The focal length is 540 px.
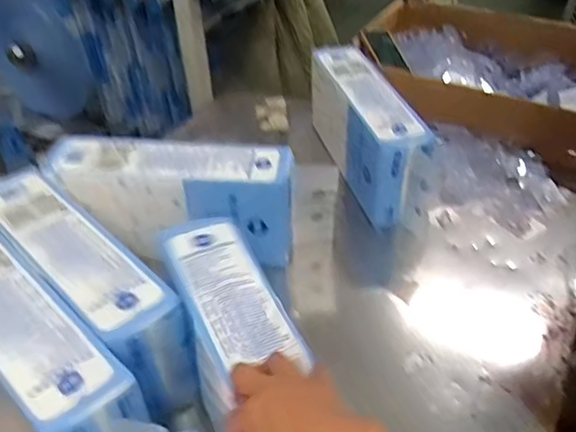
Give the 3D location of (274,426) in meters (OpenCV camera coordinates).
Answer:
(-0.009, 0.148, 0.378)

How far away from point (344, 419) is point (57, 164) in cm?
54.9

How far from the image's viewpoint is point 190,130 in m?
1.662

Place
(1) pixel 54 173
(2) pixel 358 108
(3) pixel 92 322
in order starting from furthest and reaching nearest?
1. (2) pixel 358 108
2. (1) pixel 54 173
3. (3) pixel 92 322

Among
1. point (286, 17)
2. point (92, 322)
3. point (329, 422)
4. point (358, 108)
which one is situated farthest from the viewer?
point (286, 17)

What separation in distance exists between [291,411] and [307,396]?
19 millimetres

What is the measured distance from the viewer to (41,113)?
2.096 meters

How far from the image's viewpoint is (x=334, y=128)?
98.6 centimetres

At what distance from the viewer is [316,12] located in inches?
63.99

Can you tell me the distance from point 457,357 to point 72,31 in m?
1.545

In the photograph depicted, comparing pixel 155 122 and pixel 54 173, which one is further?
pixel 155 122

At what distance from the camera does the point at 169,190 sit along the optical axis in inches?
28.74

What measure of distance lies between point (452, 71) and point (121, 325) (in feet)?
2.983

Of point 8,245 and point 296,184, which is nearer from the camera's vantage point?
point 8,245

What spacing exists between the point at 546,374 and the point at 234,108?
1177mm

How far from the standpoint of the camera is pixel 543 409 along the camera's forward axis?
626 mm

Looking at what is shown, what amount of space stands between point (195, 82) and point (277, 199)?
91.2cm

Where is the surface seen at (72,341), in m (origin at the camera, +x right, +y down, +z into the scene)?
(-0.207, 0.121, 0.524)

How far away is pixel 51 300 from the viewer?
564 millimetres

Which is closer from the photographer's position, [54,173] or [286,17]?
[54,173]

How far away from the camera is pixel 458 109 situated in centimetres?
105.0

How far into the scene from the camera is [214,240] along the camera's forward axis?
62.0cm

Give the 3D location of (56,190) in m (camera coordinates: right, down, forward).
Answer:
(-0.295, -0.032, 0.707)
